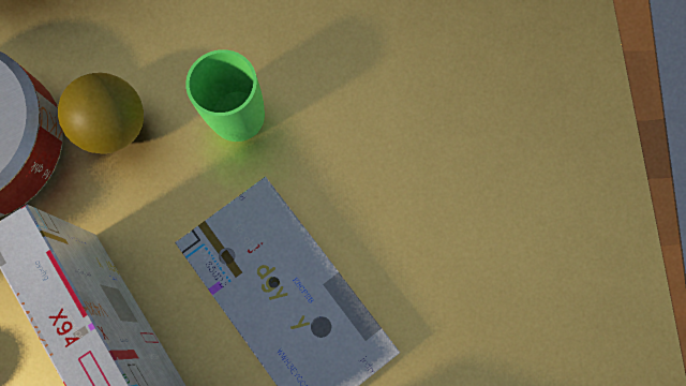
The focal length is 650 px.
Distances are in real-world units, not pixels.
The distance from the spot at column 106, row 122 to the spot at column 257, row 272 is 10 cm.
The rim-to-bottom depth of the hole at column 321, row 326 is 1 cm.
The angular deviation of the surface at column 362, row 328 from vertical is 90 degrees.
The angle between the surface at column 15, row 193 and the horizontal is 90 degrees.
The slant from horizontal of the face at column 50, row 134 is 90 degrees.
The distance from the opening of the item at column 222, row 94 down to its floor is 4 cm.
